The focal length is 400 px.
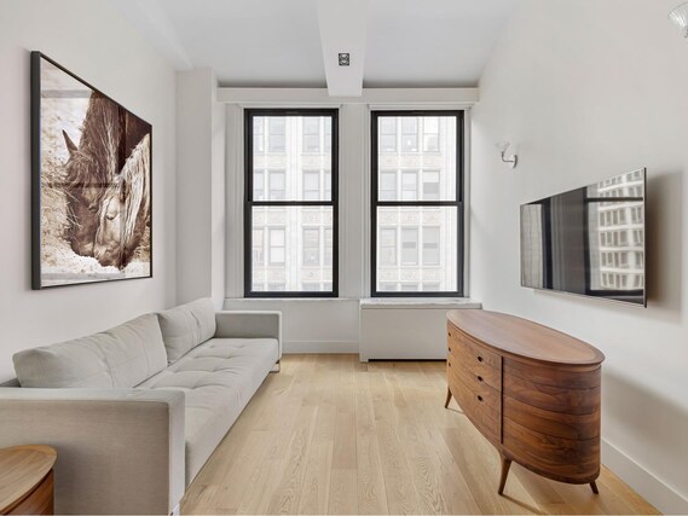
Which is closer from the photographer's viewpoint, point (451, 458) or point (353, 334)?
point (451, 458)

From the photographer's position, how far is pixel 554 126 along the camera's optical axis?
266cm

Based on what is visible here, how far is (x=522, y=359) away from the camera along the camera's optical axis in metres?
1.86

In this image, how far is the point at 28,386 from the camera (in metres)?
1.82

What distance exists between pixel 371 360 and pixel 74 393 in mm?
3006

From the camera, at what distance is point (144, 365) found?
2.47 m

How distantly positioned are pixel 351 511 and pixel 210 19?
154 inches

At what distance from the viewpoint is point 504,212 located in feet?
11.6

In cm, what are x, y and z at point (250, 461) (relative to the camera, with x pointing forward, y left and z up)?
(224, 52, -114)

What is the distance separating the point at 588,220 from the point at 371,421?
188 cm

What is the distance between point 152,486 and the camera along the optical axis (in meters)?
1.57

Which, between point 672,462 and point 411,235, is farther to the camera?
point 411,235

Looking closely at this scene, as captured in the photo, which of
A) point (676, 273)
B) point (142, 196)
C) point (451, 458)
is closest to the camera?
point (676, 273)

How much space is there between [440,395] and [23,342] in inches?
110

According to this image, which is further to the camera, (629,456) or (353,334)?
(353,334)

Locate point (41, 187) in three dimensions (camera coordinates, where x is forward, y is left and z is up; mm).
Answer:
(2178, 1611, 375)

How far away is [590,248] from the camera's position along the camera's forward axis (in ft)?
7.05

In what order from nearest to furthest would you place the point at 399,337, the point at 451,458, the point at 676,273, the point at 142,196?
the point at 676,273 → the point at 451,458 → the point at 142,196 → the point at 399,337

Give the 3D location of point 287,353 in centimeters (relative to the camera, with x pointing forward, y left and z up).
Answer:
(453, 64, -108)

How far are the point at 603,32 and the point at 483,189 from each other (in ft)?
6.77

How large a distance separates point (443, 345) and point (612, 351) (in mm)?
2162

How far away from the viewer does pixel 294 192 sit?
15.4 ft

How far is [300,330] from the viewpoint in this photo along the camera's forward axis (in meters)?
4.56
